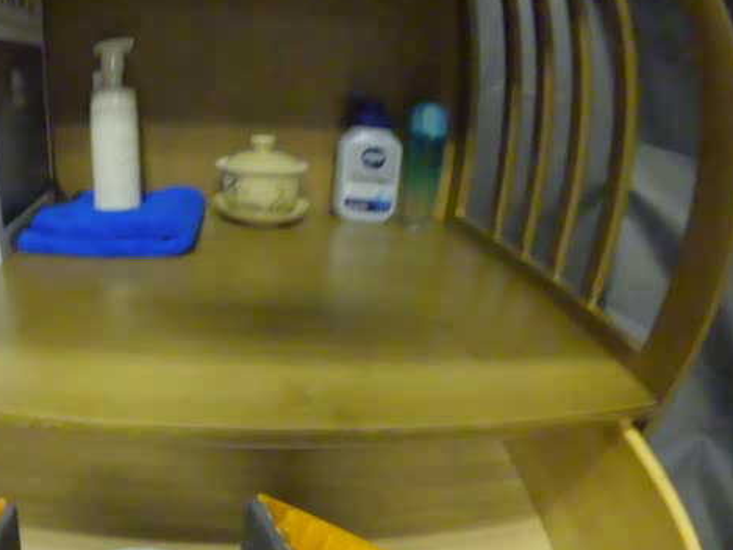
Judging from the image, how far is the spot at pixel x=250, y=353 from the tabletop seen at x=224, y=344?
1.6 cm.

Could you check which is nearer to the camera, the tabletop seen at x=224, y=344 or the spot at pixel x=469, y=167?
The tabletop seen at x=224, y=344.

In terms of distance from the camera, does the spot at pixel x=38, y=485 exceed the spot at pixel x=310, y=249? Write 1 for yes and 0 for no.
0

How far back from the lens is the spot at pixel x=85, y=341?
22.0 cm.

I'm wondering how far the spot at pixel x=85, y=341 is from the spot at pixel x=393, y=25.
45.2 cm.

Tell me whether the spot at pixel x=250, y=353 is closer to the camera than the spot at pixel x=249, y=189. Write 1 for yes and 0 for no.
1

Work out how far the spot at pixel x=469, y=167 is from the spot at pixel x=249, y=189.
24.1 cm.

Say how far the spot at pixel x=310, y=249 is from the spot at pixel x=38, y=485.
28.7 cm.

